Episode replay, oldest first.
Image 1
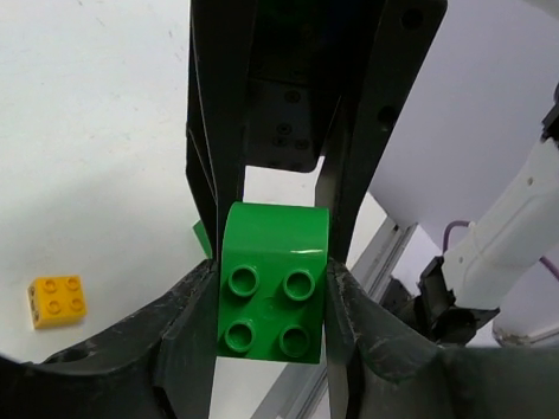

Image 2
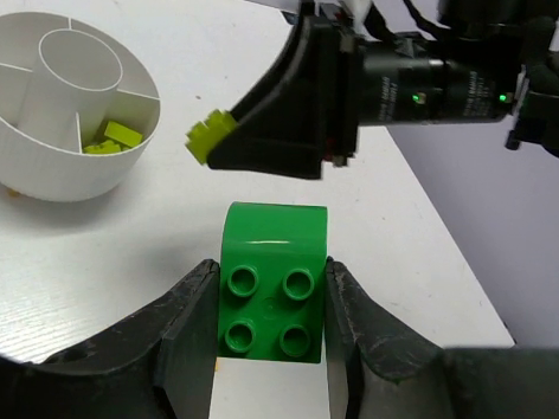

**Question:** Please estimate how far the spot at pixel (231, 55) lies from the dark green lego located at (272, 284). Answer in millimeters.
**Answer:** 613 millimeters

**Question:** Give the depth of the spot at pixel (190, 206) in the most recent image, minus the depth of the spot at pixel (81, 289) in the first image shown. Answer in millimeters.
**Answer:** 153 millimeters

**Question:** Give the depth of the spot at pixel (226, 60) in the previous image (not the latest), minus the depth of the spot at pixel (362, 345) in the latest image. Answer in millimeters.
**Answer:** 75 millimeters

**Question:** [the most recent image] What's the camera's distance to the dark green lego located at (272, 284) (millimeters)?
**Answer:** 136 millimeters

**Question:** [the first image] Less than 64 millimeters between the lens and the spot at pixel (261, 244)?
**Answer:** No

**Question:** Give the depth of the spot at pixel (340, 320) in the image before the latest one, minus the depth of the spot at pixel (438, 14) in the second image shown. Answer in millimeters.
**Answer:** -197 millimeters

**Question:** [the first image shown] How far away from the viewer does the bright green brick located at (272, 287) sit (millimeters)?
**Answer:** 134 millimeters

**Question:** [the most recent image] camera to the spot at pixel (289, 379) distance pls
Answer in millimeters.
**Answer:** 461 millimeters

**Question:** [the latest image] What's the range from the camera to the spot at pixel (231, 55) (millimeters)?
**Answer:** 691 millimeters

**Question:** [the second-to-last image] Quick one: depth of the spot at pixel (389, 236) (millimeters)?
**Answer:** 768 millimeters

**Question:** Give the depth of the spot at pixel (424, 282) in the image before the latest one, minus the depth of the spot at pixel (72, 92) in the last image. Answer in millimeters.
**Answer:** 188 millimeters

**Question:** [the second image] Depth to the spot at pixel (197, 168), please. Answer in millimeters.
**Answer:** 536 millimeters

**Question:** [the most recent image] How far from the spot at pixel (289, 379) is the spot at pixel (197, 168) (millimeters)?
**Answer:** 252 millimeters

